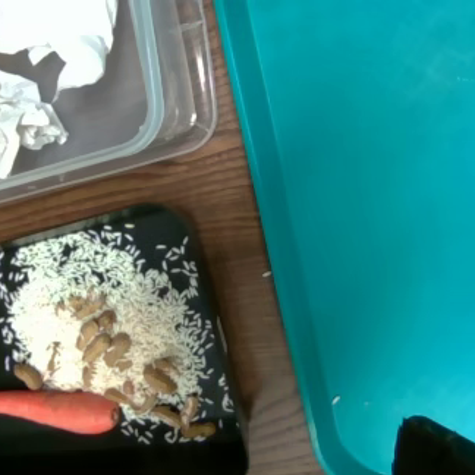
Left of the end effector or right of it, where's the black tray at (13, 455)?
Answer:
Left
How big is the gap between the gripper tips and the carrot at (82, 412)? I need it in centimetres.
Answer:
26.5 centimetres
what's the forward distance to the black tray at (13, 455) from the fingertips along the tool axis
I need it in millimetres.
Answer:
220 millimetres
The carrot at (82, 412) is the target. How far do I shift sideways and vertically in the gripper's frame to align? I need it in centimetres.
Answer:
Left 6.3 centimetres; down 17.4 centimetres
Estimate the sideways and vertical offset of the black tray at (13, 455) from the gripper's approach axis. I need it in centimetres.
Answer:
Left 13.3 centimetres; down 25.0 centimetres
